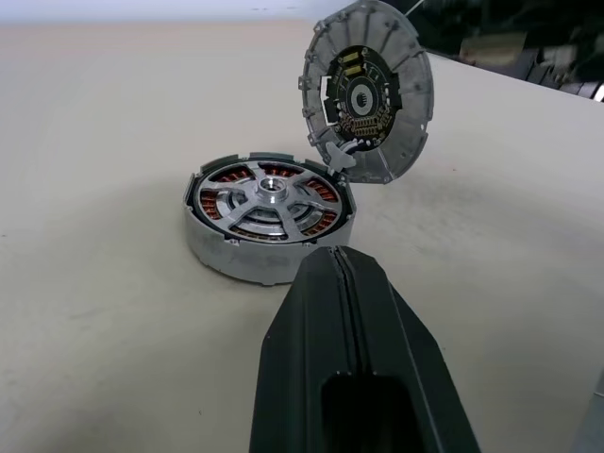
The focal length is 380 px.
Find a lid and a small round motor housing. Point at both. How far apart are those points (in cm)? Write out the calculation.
Lid: pixel (365, 80), depth ≈ 17.3 cm
Small round motor housing: pixel (260, 209), depth ≈ 19.2 cm
Gap across the image ≈ 7.8 cm
Depth gap = 19.2 - 17.3 = 1.9 cm
Total distance = √(gap across the image² + depth gap²) = √(7.8² + 1.9²) = 8.0 cm
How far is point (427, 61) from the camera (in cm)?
14.6
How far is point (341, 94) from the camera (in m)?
0.19
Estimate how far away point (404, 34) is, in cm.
14.7
